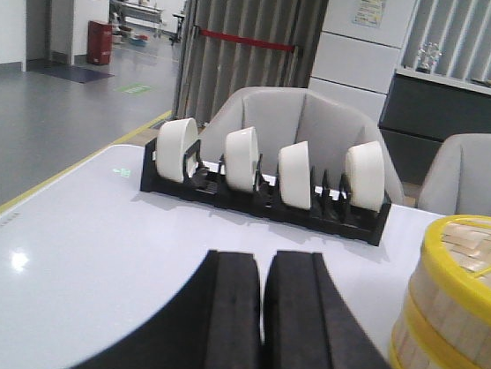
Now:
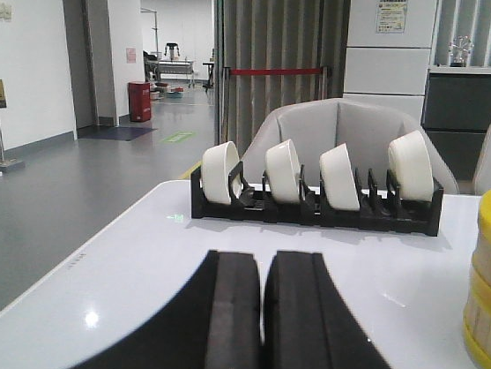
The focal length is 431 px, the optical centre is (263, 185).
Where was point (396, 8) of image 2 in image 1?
[375, 1]
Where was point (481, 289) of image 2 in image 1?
[413, 316]
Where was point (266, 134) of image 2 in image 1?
[229, 113]
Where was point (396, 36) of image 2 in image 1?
[370, 30]
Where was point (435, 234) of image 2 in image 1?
[377, 244]
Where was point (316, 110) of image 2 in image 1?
[283, 97]
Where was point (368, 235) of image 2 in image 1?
[314, 235]
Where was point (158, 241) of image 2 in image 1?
[100, 211]
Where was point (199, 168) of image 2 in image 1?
[155, 139]
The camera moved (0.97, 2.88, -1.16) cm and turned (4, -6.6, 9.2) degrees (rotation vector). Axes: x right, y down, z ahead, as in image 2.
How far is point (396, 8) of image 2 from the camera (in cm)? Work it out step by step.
In image 1: (375, 1)
Lens distortion: small
Without the rotation = (375, 1) rotated by (-4, 6.6, -9.2) degrees = (396, 11)
Disparity in y = 11 − 8 = 3 px, too small to triangulate
Depth by eye ≈ 276.6 cm
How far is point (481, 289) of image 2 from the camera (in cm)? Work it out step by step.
In image 1: (413, 316)
Lens distortion: small
Without the rotation = (413, 316) rotated by (-4, 6.6, -9.2) degrees = (499, 325)
Disparity in y = 325 − 289 = 36 px
Pixels from centre = 325 − 185 = 140 px
Depth = (focal length × move down − pixels from centre × move ahead) / disparity = (431 × 2.88 − 140 × (-1.16)) / 36 = (1241.28 − (-162.4)) / 36 = 1403.68 / 36 = 39.0 cm
